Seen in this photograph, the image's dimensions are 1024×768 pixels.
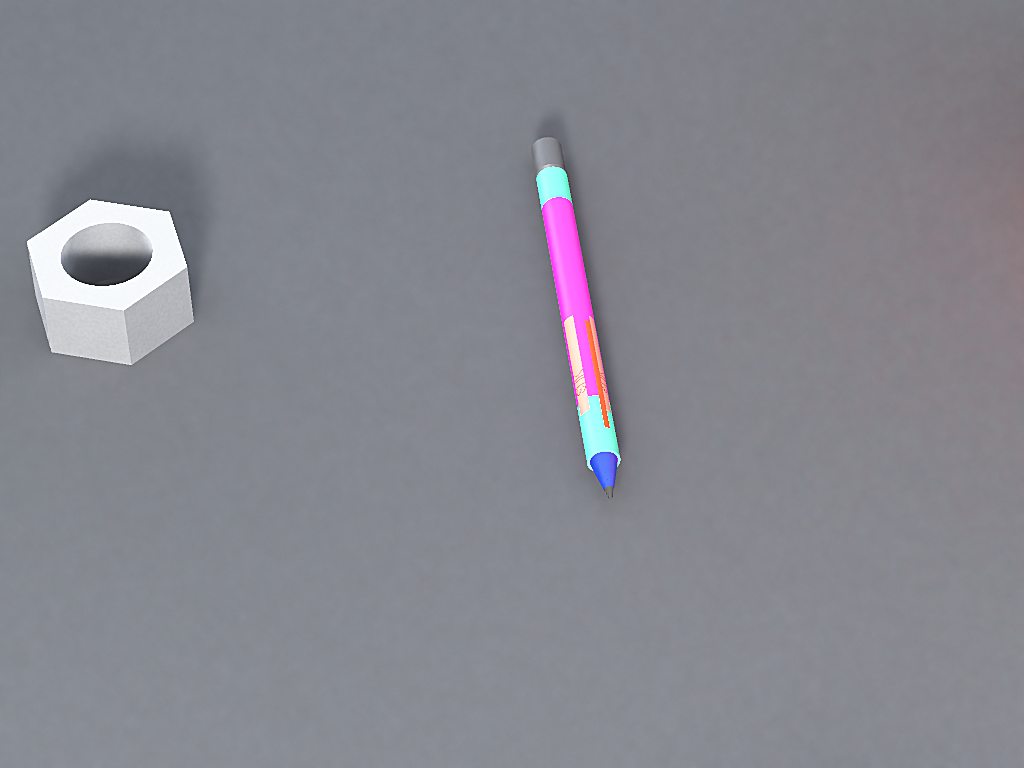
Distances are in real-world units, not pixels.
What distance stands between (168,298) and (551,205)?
0.296ft

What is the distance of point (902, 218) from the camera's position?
0.837 meters

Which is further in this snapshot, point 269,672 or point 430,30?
point 430,30

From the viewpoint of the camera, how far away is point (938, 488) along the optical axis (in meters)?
0.779

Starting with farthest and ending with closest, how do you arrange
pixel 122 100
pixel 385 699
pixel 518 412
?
pixel 122 100 → pixel 518 412 → pixel 385 699

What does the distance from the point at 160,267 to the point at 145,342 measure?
0.66 inches

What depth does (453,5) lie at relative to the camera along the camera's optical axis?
895 mm

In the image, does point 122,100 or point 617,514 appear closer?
point 617,514

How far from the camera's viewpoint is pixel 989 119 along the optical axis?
0.860m

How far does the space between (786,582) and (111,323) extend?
0.158 meters

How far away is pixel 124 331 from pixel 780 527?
14.9cm

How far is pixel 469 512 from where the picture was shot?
77.8 cm

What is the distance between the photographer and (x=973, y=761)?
2.386 feet

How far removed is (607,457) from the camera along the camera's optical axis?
0.779 meters

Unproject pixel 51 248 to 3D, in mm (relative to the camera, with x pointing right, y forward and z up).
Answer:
(-101, 813, 30)

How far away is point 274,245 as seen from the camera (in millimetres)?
837

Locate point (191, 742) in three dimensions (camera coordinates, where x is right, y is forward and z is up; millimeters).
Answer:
(-64, 736, -71)
